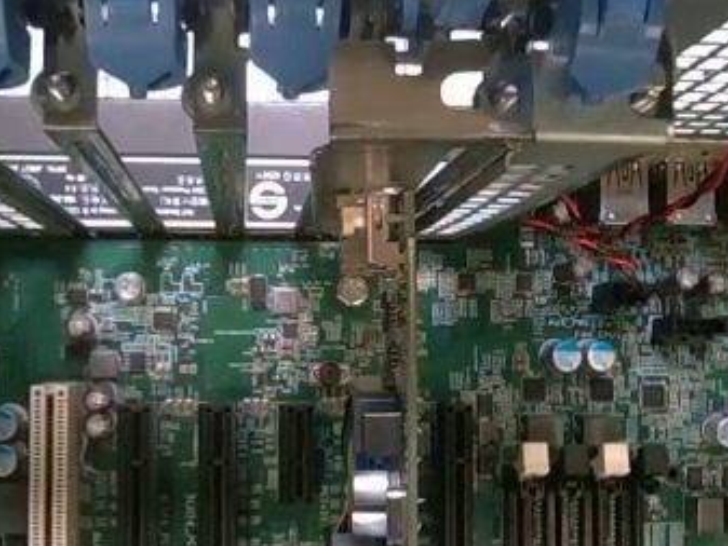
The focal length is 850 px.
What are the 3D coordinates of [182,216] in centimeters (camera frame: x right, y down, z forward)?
(-4.3, -1.3, 20.2)

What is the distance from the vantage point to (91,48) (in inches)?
4.07

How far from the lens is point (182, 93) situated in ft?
0.38

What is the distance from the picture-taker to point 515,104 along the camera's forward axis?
0.12 meters

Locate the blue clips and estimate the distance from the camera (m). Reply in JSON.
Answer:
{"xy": [132, 18], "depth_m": 0.101}

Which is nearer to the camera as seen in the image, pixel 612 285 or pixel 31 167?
pixel 31 167

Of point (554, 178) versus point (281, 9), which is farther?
point (554, 178)

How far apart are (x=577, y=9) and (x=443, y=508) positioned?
147mm

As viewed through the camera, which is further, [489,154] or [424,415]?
[424,415]

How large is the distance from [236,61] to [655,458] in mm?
153

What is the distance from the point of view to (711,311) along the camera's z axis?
9.47 inches

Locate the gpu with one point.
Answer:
(407, 439)

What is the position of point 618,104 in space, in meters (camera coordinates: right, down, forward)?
(0.036, -0.024, 0.124)

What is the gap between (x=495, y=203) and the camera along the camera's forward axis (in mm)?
173

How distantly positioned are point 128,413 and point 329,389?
0.05m

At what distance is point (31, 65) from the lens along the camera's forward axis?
0.11 m

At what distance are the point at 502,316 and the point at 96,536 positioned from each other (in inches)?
4.80

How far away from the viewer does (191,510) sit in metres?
0.22

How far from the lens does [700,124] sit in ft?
0.65
